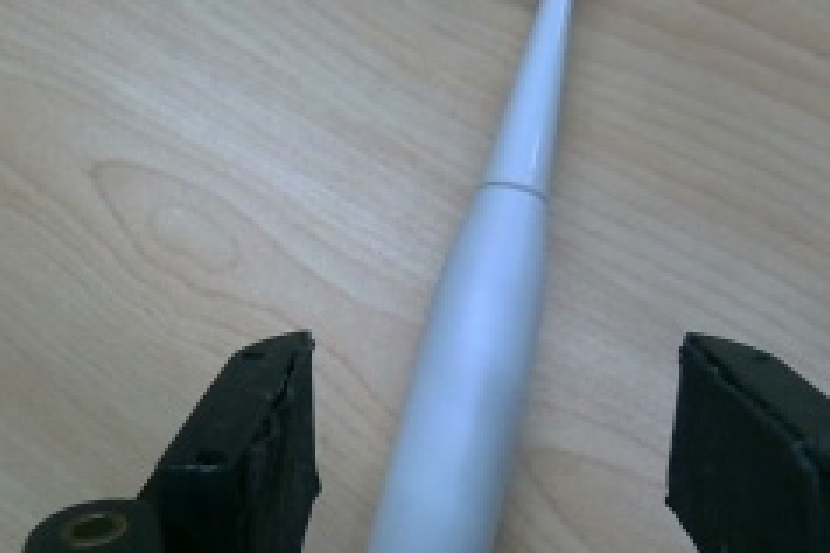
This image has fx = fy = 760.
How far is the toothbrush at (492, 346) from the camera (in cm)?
16.2
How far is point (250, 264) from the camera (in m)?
0.182
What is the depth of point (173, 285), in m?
0.182
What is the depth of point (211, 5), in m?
0.196
